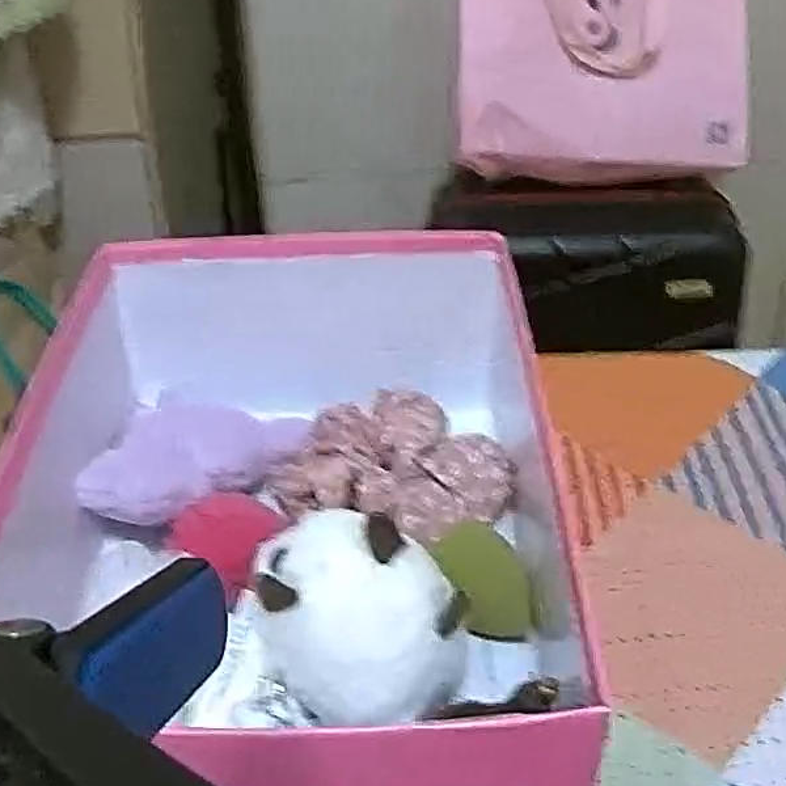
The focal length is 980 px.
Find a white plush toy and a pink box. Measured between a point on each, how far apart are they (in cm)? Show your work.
White plush toy: at (360, 616), depth ≈ 31.5 cm
Pink box: at (280, 326), depth ≈ 49.2 cm
Difference across the image ≈ 12.2 cm
Depth difference = 49.2 − 31.5 = 17.7 cm
Straight-line distance = √(difference across the image² + depth difference²) = √(12.2² + 17.7²) = 21.5 cm
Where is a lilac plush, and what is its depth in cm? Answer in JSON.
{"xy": [178, 449], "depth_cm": 43.1}
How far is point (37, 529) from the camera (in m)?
0.342
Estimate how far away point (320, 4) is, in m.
1.053
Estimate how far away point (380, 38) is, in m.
1.085
